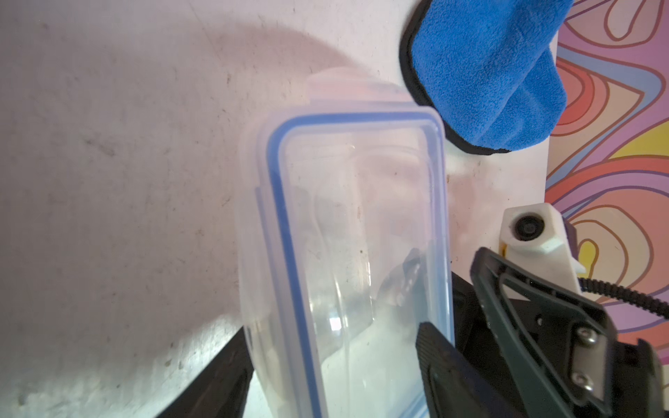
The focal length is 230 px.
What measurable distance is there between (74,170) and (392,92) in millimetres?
165

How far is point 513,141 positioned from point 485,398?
0.271 m

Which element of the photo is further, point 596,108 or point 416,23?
point 596,108

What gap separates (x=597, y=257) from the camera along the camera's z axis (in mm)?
388

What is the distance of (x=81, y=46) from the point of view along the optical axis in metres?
0.076

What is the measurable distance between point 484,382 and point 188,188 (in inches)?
4.71

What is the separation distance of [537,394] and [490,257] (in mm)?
58

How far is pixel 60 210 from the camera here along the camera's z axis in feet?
0.249

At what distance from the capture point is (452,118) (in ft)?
0.609

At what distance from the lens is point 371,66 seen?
15.1 cm

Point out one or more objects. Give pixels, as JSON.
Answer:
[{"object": "small box", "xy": [355, 217]}]

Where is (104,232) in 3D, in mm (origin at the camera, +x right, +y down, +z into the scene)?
(-82, 9, 82)

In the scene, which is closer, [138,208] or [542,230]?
[138,208]

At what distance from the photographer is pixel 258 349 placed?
3.66 inches

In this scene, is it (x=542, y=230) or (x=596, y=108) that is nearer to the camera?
(x=542, y=230)

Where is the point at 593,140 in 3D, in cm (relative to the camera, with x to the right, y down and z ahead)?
(43.6, -10.5, 39.5)

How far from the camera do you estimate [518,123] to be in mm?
237

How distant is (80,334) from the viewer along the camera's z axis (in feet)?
0.265
